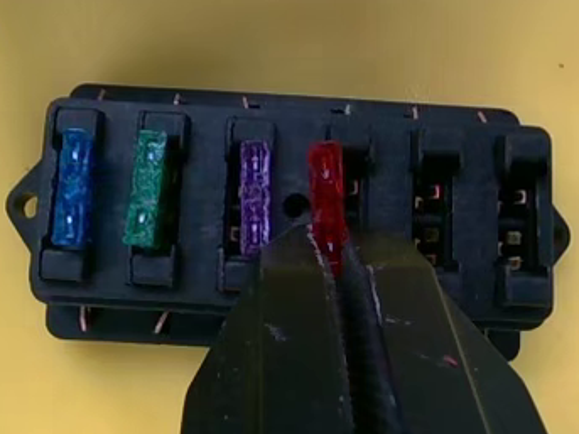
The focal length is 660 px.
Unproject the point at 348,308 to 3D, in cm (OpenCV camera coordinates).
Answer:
(0.7, 1.1, 7.9)

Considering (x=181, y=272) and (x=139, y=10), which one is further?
(x=139, y=10)

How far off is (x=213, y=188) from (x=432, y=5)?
7.0 centimetres

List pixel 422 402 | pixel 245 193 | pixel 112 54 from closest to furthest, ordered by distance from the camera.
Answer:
pixel 422 402 < pixel 245 193 < pixel 112 54

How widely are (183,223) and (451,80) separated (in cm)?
7.1

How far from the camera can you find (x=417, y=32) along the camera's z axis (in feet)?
0.486

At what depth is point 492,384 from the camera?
0.066m

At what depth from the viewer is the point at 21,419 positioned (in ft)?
0.430

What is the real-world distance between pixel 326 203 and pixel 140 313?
4.0cm

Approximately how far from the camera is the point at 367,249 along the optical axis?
0.093m

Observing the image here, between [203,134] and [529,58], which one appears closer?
[203,134]

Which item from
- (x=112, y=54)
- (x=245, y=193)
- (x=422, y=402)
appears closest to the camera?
(x=422, y=402)

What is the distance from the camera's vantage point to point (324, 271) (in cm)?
8.6

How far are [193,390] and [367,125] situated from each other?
0.064 metres

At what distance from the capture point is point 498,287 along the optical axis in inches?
4.54

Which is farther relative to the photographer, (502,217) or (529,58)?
(529,58)

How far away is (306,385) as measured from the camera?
0.207 ft

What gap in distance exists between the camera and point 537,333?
0.142 m

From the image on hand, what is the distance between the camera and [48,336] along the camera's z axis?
13.4 centimetres

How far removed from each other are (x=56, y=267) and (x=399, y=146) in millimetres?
62

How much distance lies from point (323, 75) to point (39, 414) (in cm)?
9.1

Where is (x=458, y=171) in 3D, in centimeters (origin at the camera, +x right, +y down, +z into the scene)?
(2.9, -0.8, 11.8)

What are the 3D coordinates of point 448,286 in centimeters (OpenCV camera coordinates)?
(2.7, 1.2, 11.5)
